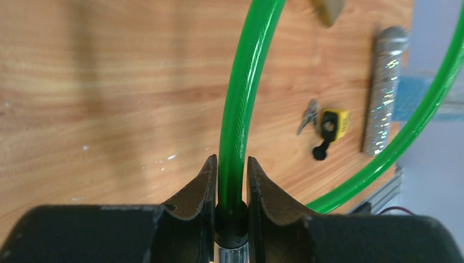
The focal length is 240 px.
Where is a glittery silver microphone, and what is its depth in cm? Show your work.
Pixel: (392, 40)
Edge pixels: (369, 154), (395, 26)
Size in pixels = √((395 − 369)² + (154 − 26)²) = 131 px
Real size ≈ 22.8 cm
Depth = focal length × real size / size in pixels = 240 × 22.8 / 131 = 41.8 cm
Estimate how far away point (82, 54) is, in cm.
16.6
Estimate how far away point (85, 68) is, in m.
0.168
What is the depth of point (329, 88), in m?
0.362
